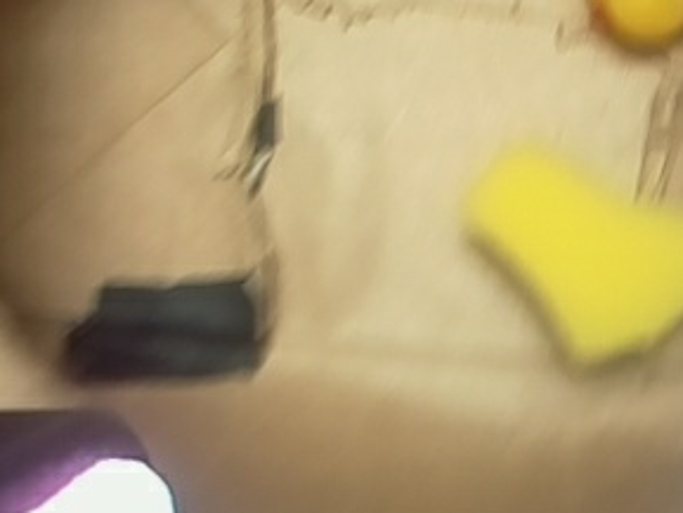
**Question:** Report the depth value at the surface at (672, 178).
**Answer:** About 0.196 metres

**Question:** Does the surface at (277, 192) sit beyond the 0.09 metres mark from the camera? Reply YES or NO.
**Answer:** YES

**Question:** Give the depth of the surface at (211, 192) relative to the camera.
**Answer:** About 0.225 metres

